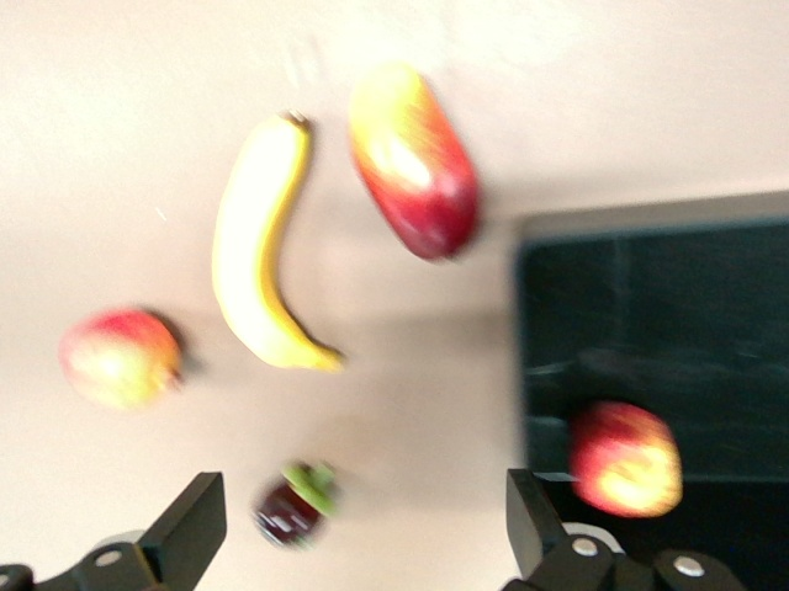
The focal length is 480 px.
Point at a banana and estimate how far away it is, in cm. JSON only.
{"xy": [266, 175], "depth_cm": 31.4}
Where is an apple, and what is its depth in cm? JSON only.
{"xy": [625, 467], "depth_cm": 30.5}
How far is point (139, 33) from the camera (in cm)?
32.3
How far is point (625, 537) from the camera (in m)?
0.367
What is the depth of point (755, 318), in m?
0.318
